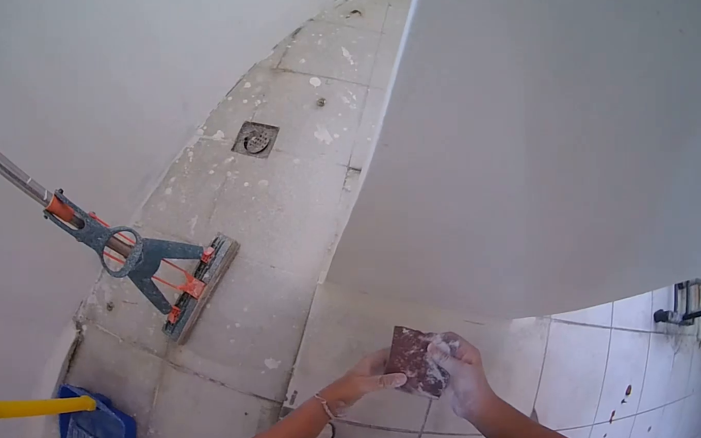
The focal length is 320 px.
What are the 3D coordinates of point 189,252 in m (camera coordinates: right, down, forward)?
(-0.320, 0.069, 0.576)

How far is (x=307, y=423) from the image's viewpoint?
1.125ft

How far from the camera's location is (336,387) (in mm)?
399

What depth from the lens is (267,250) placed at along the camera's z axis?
733 millimetres

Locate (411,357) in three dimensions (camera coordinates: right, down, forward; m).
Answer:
(0.087, 0.191, 0.404)

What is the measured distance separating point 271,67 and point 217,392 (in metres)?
0.96

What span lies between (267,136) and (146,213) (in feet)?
1.34

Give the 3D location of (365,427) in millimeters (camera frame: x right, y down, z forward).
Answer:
(42, 431, 557)

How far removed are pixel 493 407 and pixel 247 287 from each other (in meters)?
0.57

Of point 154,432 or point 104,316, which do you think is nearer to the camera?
point 154,432

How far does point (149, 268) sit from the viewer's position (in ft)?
1.57

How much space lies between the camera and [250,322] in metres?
0.67

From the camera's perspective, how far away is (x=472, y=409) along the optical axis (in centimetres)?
34.2

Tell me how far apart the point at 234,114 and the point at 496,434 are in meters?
0.97

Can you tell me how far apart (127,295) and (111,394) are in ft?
0.94

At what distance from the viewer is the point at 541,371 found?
635mm

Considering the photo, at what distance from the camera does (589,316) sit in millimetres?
694

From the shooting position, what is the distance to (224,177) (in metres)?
0.79

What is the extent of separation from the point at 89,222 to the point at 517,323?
2.890 feet
